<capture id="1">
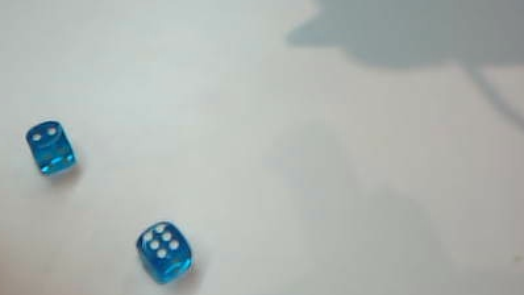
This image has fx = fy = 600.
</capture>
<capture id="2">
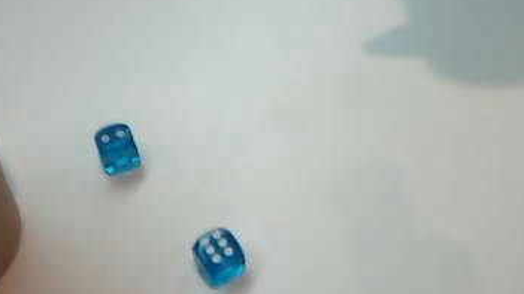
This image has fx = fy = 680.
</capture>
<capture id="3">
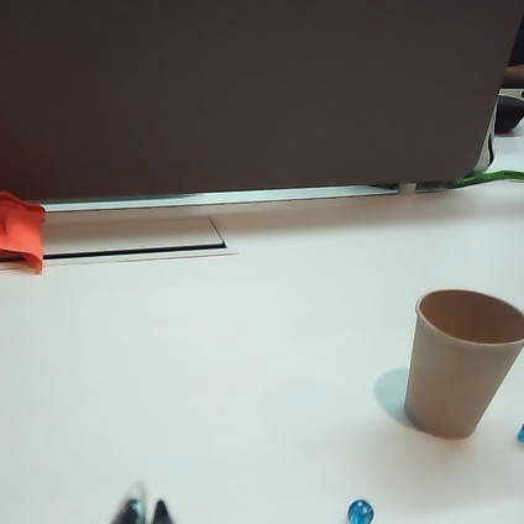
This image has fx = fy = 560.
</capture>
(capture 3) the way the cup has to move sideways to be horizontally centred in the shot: left.
